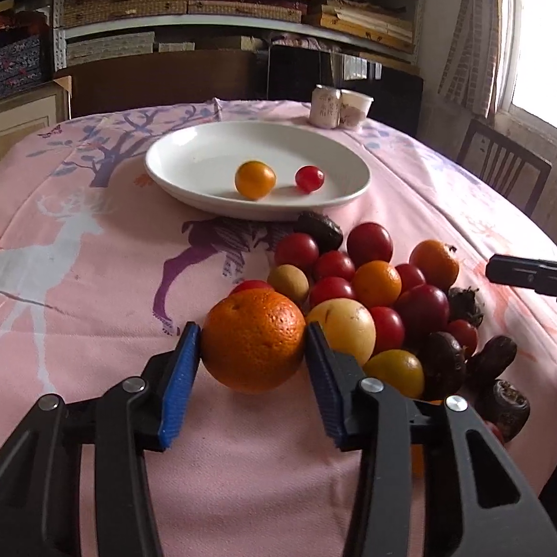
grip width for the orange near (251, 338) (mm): 41
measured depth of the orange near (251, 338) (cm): 10.7
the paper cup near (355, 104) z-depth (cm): 53.9
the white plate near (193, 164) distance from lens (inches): 13.7
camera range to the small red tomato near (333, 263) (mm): 199
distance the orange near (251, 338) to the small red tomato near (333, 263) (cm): 11.1
